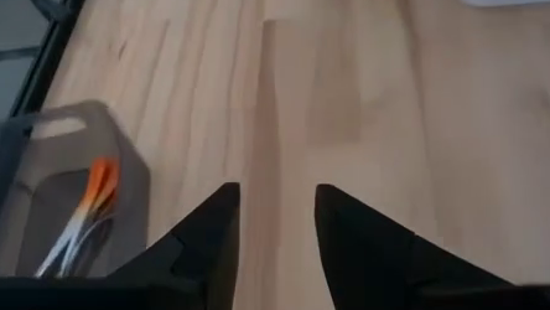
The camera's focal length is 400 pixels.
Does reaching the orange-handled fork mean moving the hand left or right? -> left
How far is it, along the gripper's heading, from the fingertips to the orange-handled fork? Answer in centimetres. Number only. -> 20.4
